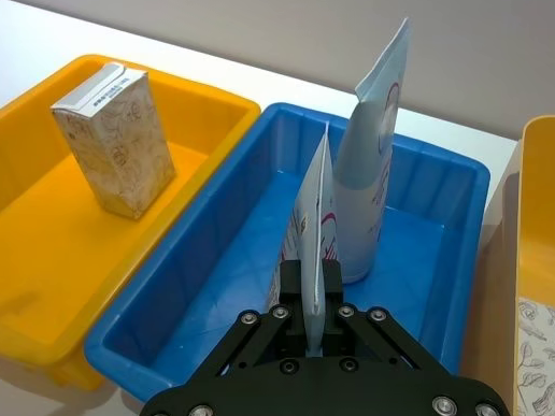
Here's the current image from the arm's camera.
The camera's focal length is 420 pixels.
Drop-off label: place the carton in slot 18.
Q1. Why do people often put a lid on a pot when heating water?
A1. A lid keeps heat and steam in, so the water boils sooner.

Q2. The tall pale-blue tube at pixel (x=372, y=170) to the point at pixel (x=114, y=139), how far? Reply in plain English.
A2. Measured in 3D, the distance from the tall pale-blue tube at pixel (x=372, y=170) to the point at pixel (x=114, y=139) is 17.7 centimeters.

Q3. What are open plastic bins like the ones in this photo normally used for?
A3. Holding and sorting items

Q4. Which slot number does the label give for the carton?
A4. Slot 18

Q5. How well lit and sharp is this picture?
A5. It is brightly and evenly lit, and most of the scene looks reasonably clear.

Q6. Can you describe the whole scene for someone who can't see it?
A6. A black gripper reaches over a blue plastic bin, with a thin upright package between its jaws and a pale tube-shaped package standing just behind it. To the left is a yellow-orange bin with a patterned carton inside, and part of another yellow-orange container shows at the right edge. The bins sit on a white surface in front of a plain pale wall.

